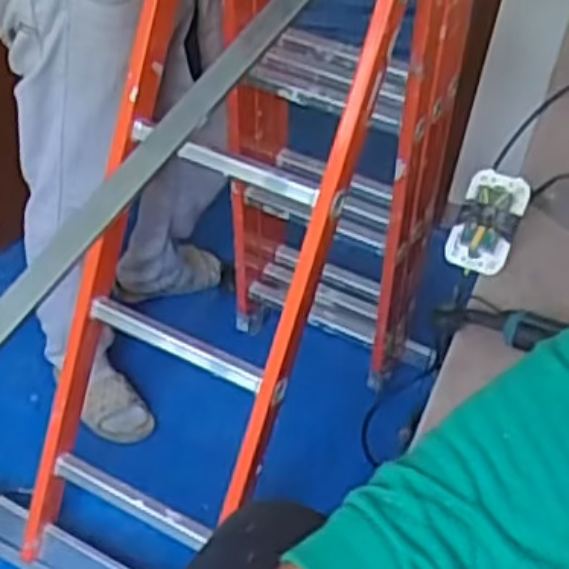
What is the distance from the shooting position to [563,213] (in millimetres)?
1116

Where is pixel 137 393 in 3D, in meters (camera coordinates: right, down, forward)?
(-0.275, 0.204, 1.718)

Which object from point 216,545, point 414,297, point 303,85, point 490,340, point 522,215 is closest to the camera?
point 216,545

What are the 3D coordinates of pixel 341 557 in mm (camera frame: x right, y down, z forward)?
(22, 107, 361)

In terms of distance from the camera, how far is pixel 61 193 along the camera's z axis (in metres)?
1.339

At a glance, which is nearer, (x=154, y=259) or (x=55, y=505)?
(x=55, y=505)

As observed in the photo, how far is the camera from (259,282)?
1804mm

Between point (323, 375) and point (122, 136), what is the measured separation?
2.507 feet

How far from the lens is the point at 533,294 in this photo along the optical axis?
3.264ft

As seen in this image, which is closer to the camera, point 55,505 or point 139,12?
point 139,12

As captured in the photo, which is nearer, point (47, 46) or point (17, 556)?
point (47, 46)

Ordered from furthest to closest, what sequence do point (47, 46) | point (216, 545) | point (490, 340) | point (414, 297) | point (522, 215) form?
point (414, 297)
point (47, 46)
point (522, 215)
point (490, 340)
point (216, 545)

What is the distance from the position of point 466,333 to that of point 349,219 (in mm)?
659

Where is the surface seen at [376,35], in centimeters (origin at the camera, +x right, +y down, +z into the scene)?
(10.0, -27.1, 100.4)

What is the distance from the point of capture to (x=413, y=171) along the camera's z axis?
134.3 centimetres

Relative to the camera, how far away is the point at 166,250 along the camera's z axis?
1823 mm

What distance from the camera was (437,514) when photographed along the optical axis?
370 mm

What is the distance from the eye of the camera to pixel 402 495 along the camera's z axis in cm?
37.6

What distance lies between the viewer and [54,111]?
123.3 cm

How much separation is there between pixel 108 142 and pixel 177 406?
0.623m

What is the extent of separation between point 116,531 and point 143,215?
570mm

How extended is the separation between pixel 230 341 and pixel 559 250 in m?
1.112

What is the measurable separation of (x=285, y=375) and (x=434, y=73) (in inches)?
16.97
